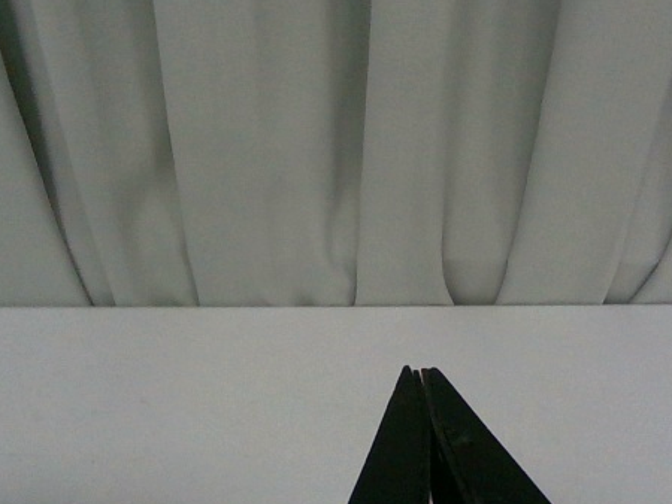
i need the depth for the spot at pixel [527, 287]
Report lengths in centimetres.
Looking through the camera, the spot at pixel [527, 287] is about 52.5 centimetres away.
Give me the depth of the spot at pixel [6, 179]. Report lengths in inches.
The z-distance from the camera to the spot at pixel [6, 179] is 18.5 inches.
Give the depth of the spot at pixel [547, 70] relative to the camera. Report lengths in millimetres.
Seen from the camera, the spot at pixel [547, 70] lies at a depth of 407 millimetres.
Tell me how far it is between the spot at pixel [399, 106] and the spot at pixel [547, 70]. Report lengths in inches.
Measured in 3D, the distance from the spot at pixel [399, 106] to the spot at pixel [547, 70] is 4.1 inches.
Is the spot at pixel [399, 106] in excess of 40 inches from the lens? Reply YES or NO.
NO
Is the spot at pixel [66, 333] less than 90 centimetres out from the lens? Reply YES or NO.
YES
